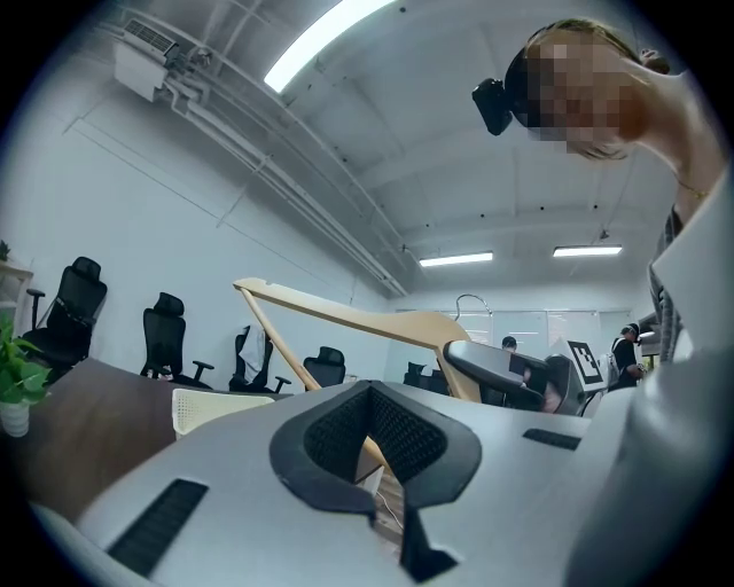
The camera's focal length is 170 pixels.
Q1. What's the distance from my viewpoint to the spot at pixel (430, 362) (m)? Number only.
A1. 3.361

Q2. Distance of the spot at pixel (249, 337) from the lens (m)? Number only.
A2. 1.732

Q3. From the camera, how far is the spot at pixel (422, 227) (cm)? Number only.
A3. 334.8

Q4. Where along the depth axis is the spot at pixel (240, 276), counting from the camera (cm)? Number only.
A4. 181.6

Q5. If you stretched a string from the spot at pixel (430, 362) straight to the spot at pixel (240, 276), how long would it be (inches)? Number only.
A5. 143.1

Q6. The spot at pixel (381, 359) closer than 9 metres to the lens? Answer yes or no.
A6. yes

